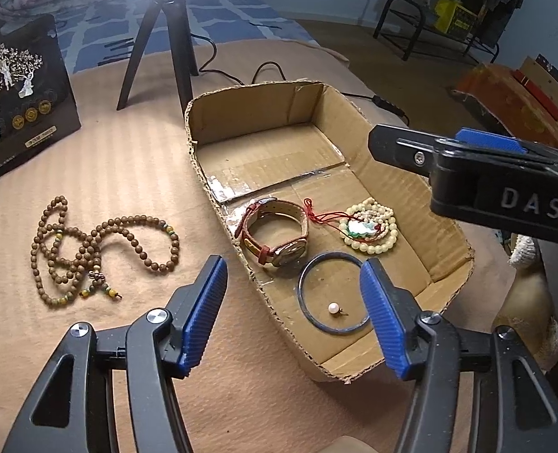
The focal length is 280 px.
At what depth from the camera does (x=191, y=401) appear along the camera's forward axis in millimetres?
167

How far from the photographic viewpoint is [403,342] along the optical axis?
7.2cm

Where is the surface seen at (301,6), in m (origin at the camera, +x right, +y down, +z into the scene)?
(0.130, -1.410, 1.377)

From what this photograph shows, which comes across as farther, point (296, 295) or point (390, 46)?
point (390, 46)

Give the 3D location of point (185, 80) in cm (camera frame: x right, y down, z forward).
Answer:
(-10.6, -15.9, 26.5)

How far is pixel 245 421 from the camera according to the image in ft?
0.544

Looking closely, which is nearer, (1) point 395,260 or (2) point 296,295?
(2) point 296,295

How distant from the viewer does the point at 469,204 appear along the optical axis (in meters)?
0.066

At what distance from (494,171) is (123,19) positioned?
807mm

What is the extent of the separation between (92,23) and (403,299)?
85.6cm

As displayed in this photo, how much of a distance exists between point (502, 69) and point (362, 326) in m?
1.841

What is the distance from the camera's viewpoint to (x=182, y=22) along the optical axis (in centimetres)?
22.2

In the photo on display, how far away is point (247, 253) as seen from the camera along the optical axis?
8.96 inches

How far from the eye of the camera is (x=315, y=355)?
0.640 feet

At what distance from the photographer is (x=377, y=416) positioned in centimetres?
17.9

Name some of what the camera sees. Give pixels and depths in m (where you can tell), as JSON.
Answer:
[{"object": "green pendant", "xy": [369, 230], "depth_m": 0.252}, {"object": "open cardboard box", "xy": [448, 268], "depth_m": 0.224}, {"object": "brown wooden bead necklace", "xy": [87, 250]}, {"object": "leather-strap watch", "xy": [277, 236]}, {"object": "pearl earring", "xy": [333, 307], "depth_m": 0.210}]

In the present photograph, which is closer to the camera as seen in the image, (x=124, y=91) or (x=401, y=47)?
(x=124, y=91)

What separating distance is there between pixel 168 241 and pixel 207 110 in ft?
0.430
